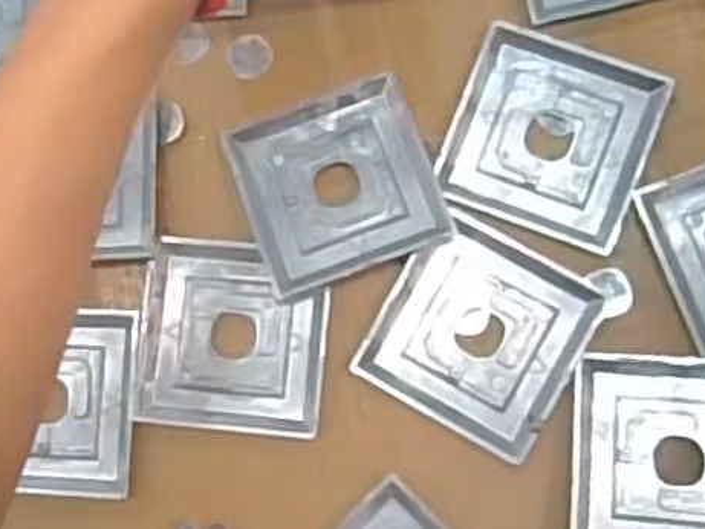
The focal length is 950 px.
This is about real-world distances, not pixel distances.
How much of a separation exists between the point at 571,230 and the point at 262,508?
196 mm

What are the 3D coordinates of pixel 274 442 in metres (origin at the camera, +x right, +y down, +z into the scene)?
(-0.037, 0.085, 0.448)

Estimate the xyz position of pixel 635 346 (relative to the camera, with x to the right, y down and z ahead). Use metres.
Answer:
(0.130, 0.038, 0.440)

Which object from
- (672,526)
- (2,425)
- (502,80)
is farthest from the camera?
(502,80)

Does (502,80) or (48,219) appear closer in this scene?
(48,219)

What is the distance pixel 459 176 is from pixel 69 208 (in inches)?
8.41

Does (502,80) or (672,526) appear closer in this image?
(672,526)

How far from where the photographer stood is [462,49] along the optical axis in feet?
1.52

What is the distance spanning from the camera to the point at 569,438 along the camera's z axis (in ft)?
1.42

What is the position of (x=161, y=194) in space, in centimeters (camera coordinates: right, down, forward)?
(-9.5, -3.5, 46.8)

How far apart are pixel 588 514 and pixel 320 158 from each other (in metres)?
0.20

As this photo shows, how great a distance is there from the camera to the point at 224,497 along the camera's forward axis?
449 mm

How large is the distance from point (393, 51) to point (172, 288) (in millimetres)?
160

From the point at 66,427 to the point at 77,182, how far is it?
7.88 inches

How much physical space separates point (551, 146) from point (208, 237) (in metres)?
0.17

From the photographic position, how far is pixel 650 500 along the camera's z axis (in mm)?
419

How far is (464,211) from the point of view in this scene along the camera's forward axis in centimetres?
45.2

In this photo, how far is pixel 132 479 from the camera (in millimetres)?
449

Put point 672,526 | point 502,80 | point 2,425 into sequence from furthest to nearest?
point 502,80, point 672,526, point 2,425

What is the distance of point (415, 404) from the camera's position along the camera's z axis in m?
0.44

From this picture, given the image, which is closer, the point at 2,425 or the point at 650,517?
the point at 2,425

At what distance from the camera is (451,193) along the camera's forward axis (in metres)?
0.45

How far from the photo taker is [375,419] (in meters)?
0.45
